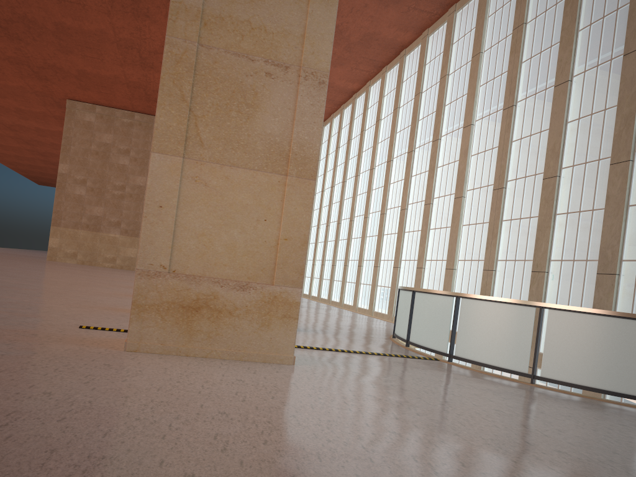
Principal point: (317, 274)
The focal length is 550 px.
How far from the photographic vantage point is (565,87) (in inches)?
790

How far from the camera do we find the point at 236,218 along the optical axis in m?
10.1

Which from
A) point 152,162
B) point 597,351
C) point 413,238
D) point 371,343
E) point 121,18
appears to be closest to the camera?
point 152,162

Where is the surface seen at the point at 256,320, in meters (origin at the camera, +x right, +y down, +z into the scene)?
(-1.14, 0.86, 10.21)

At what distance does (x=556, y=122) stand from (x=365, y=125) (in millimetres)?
23352

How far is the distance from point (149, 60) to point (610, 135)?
37.1 metres

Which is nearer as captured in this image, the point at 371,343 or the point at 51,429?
the point at 51,429

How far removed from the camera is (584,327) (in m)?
11.1

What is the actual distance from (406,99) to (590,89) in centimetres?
1725

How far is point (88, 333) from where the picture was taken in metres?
11.1

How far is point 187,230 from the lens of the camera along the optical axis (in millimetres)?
9876

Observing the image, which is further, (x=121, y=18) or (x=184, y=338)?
(x=121, y=18)

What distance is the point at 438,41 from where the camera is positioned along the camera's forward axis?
31.5 meters

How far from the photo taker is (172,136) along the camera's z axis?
31.9ft

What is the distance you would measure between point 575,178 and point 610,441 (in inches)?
552

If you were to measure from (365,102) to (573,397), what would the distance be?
3572 centimetres

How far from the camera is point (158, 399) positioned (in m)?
6.62

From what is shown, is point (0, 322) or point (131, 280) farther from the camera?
point (131, 280)

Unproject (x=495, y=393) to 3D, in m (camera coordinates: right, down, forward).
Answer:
(3.24, 2.18, 10.06)

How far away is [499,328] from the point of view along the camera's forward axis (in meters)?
12.5

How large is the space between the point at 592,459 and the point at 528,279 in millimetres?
15542

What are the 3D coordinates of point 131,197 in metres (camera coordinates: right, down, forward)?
(-20.52, -8.46, 60.63)

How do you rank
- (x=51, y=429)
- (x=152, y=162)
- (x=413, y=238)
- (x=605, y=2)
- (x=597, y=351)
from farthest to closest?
(x=413, y=238) → (x=605, y=2) → (x=597, y=351) → (x=152, y=162) → (x=51, y=429)
